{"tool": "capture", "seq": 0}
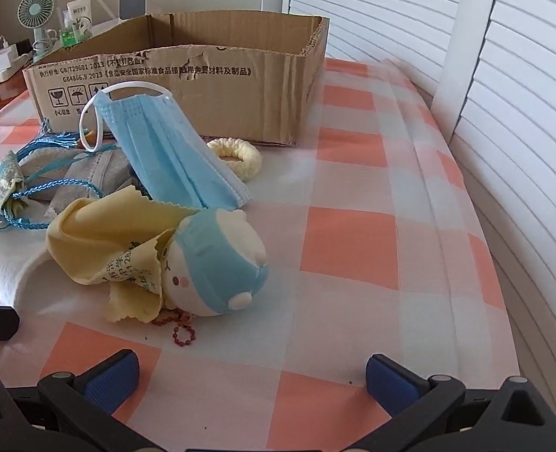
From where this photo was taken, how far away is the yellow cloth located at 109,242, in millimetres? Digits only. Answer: 156
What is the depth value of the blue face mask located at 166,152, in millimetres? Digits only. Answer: 170
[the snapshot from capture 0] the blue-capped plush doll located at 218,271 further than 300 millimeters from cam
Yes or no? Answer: No.
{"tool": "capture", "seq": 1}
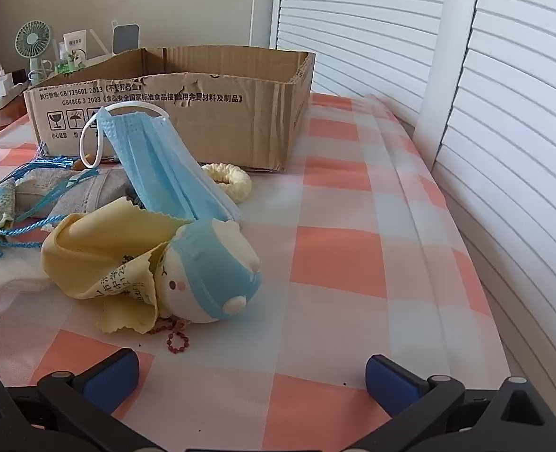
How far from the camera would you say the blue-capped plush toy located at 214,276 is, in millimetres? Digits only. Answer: 142
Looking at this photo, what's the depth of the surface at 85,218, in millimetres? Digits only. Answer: 150
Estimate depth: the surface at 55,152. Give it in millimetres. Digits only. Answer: 291
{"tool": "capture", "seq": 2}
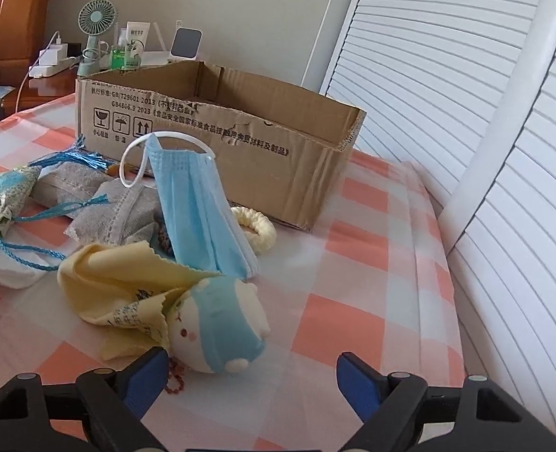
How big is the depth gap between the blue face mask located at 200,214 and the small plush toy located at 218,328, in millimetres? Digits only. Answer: 45
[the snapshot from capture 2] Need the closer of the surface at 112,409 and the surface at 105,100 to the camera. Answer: surface at 112,409
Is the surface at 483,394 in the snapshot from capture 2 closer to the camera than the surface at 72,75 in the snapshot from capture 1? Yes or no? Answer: Yes.
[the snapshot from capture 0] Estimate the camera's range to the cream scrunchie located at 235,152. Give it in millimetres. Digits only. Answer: 259
